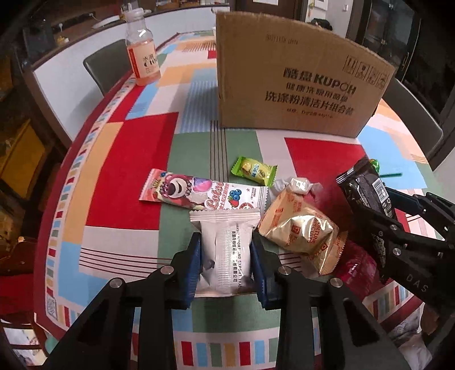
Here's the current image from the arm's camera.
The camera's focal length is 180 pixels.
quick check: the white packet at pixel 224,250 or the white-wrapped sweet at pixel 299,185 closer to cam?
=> white packet
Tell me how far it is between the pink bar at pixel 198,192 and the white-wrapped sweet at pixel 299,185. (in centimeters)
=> 10.1
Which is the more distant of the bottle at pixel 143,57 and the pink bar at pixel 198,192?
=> bottle
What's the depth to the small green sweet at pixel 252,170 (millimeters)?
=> 172
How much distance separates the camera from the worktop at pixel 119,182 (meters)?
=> 0.181
